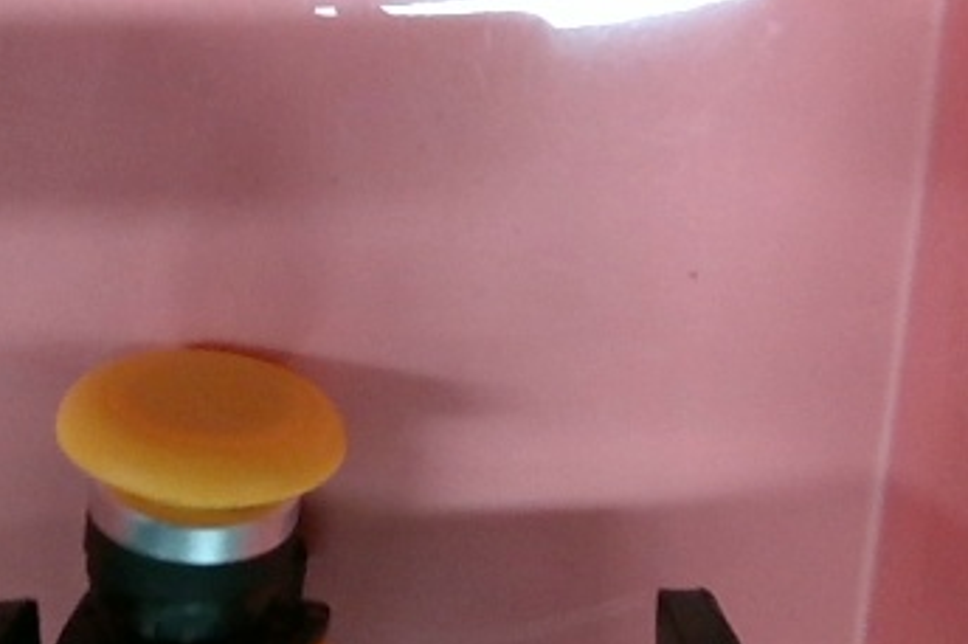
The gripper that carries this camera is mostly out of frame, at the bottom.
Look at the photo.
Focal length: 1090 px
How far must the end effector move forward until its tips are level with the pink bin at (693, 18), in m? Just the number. 0.006
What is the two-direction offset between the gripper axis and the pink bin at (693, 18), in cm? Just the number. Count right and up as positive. (5.1, 8.9)
